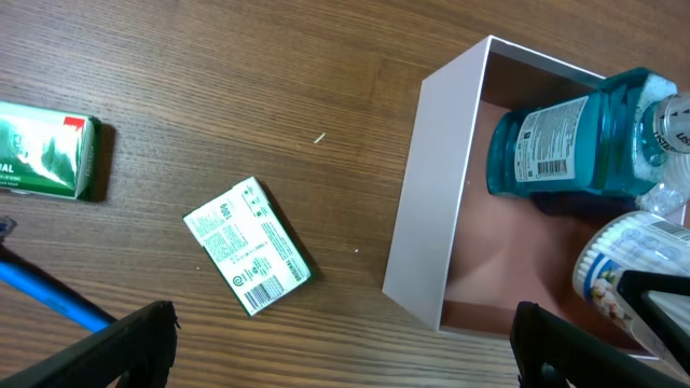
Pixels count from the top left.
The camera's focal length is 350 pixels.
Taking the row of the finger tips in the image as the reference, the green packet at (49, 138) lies above it.
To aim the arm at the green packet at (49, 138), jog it 7 inches left and 0 inches up.
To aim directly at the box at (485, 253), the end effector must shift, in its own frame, down.
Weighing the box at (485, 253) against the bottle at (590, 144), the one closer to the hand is the bottle.
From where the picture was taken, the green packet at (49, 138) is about 9 inches away.
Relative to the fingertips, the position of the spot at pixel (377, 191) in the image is higher.
